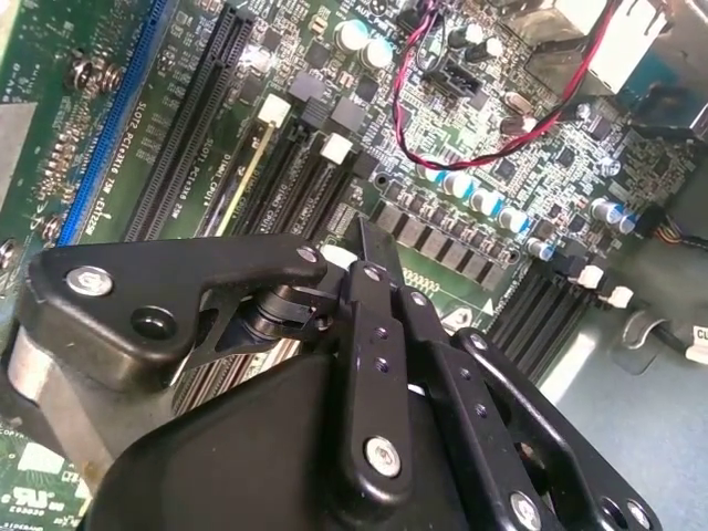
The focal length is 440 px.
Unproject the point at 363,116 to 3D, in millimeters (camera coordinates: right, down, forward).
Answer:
(3, -47, 138)

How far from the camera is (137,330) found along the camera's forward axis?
6.6 cm

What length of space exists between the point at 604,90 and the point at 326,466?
135mm

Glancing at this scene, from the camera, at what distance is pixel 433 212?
0.16 meters

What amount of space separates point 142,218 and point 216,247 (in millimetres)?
57

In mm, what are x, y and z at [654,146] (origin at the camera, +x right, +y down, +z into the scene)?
(122, -48, 176)

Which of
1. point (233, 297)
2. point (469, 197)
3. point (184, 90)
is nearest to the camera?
point (233, 297)

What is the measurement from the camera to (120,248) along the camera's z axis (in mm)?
77

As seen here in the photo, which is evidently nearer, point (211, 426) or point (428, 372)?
point (211, 426)

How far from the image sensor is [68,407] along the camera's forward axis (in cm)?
6.4

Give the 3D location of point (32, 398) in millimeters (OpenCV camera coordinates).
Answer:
(-50, 21, 68)

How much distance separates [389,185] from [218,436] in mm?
111

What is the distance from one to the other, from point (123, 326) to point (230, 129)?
88 millimetres

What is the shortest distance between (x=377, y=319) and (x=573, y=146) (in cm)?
12.0

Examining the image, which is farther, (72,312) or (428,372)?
(428,372)

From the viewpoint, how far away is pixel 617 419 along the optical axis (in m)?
0.18

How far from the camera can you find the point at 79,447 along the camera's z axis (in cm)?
6.2

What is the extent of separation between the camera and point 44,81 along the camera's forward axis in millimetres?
72

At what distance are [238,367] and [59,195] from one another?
8.4 cm

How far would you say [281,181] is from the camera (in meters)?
0.14

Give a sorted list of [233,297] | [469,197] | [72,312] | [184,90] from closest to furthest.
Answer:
[72,312]
[233,297]
[184,90]
[469,197]

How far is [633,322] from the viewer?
0.607ft

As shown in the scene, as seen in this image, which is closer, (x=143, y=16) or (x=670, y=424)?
(x=143, y=16)
